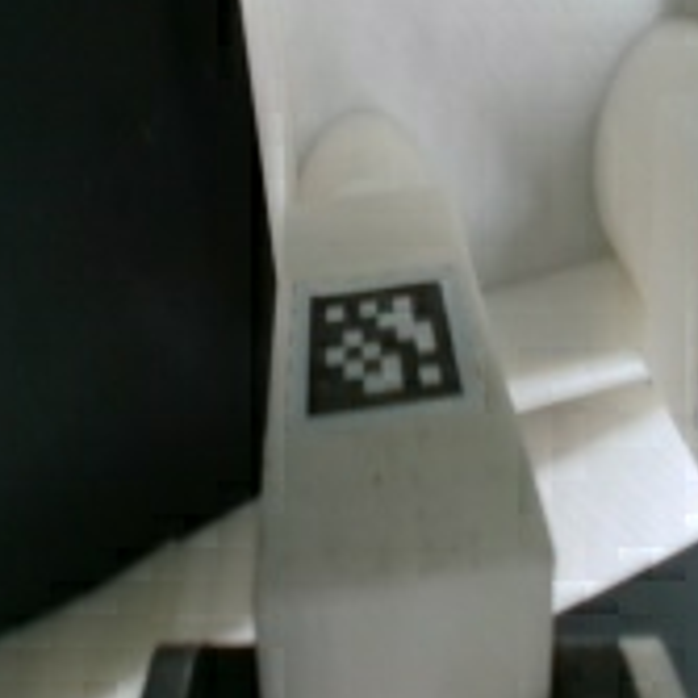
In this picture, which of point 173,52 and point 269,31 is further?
point 173,52

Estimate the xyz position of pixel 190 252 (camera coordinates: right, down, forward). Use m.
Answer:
(-0.037, -0.013, 0.155)

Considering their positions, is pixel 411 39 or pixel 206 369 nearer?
pixel 411 39

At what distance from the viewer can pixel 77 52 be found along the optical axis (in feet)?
0.474

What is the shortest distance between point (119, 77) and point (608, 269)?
10.7 centimetres

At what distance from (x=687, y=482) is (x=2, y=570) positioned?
0.532 feet

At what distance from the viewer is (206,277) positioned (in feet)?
0.513

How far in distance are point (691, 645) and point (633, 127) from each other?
0.301 feet

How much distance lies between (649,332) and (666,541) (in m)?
0.024

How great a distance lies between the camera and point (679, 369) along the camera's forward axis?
0.108 metres

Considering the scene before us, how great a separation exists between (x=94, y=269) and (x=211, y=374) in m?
0.030

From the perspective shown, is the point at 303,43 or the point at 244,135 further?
the point at 244,135

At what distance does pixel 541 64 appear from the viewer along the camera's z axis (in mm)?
131

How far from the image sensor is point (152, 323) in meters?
0.159

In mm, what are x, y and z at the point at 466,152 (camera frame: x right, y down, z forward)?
(23, -22, 131)

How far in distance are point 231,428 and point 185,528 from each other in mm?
21

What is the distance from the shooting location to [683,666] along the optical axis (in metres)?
0.184

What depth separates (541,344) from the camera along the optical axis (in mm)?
128

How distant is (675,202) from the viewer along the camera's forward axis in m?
0.106

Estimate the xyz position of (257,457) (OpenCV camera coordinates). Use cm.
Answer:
(-2.3, 1.5, 16.7)

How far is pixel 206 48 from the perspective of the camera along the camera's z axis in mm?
145
